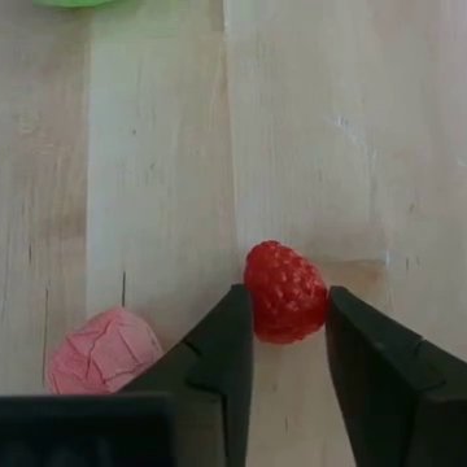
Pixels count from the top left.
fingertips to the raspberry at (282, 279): 0.9 cm.
